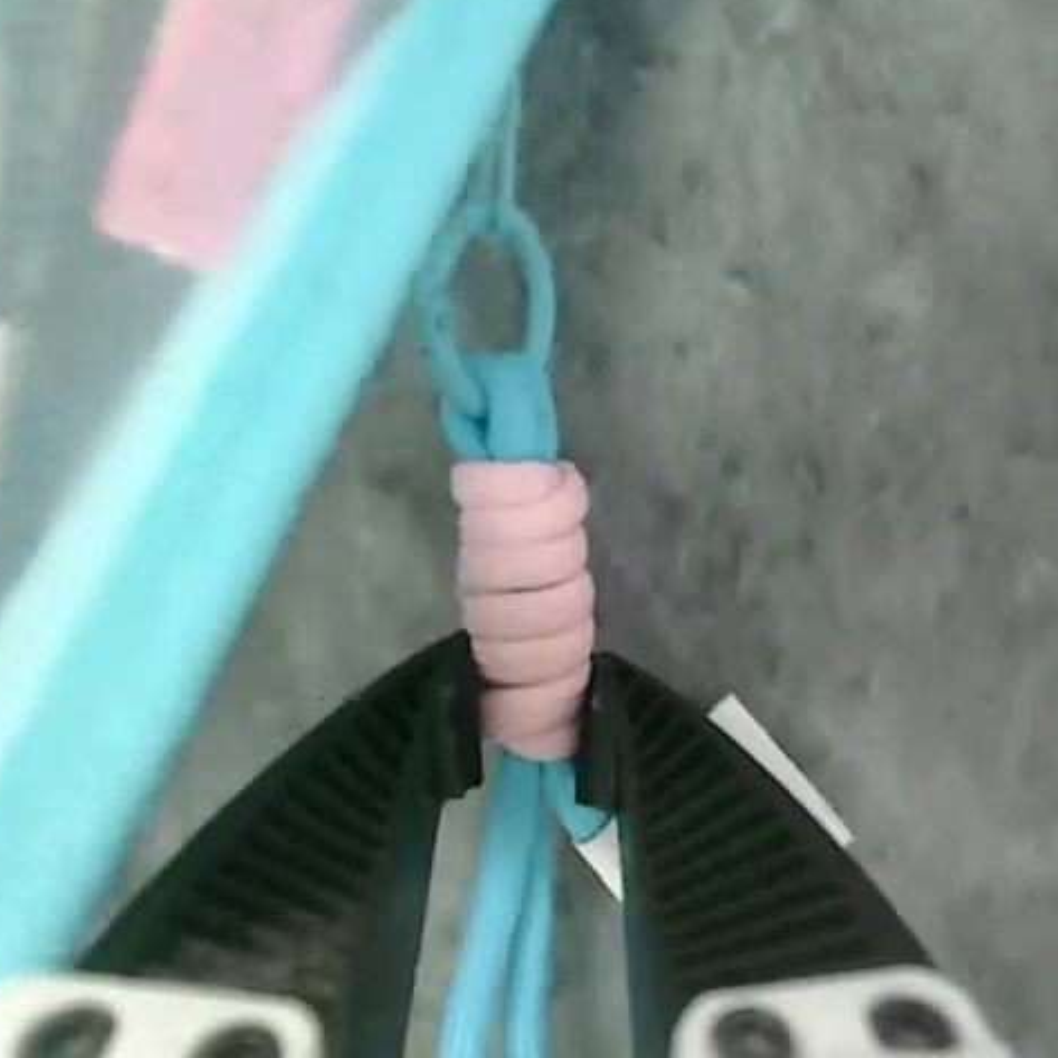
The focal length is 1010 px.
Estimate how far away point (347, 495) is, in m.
0.129
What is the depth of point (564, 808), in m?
0.129
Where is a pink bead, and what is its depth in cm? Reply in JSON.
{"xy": [524, 575], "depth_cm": 11.9}
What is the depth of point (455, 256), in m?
0.121
